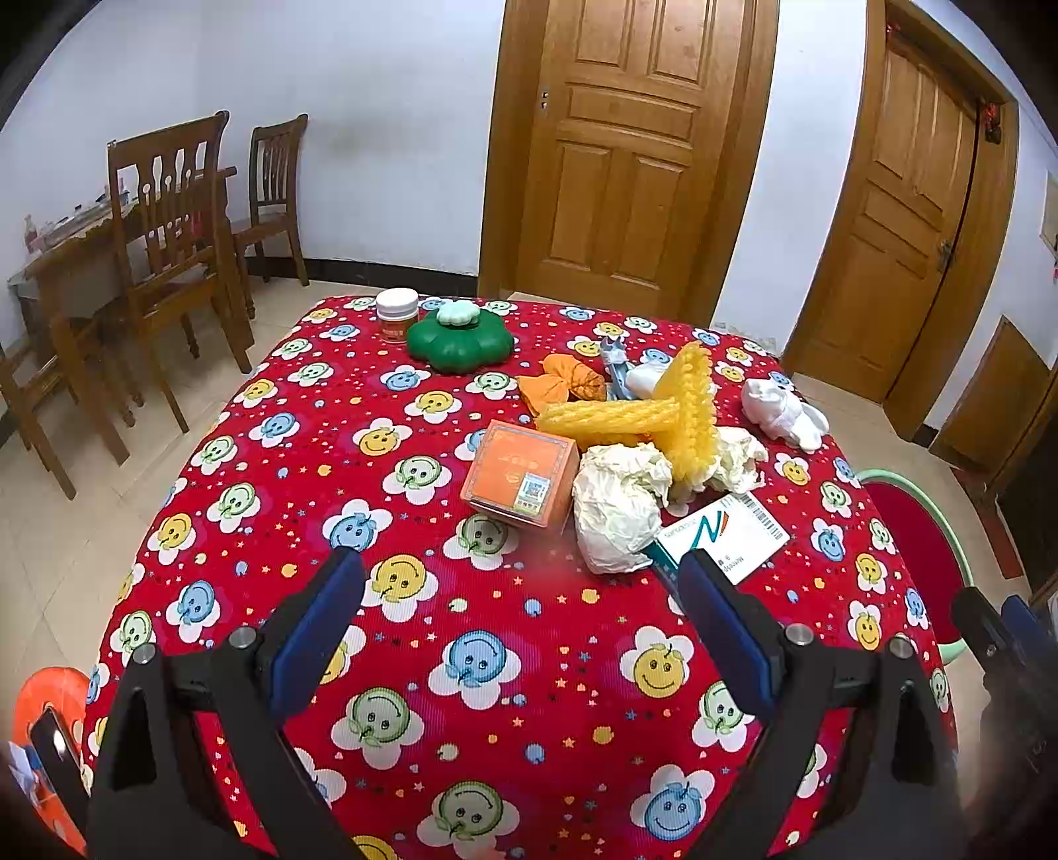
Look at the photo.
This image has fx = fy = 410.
1. Does `assert z(the white jar) <= z(the crumpled paper ball)` pass, with z the distance along the camera's optical axis?
no
2. To stretch a string straight from the camera to one object, which needs the longer string, the yellow bumpy toy or the white jar?
the white jar
3. Measuring how far the yellow bumpy toy is from the white jar, with the tape's end hooked on the yellow bumpy toy, which way does the tape run across the photo: left or right?
left
4. If a person has spotted the yellow bumpy toy, is looking rightward in the picture the right advice for finding the white jar?
no
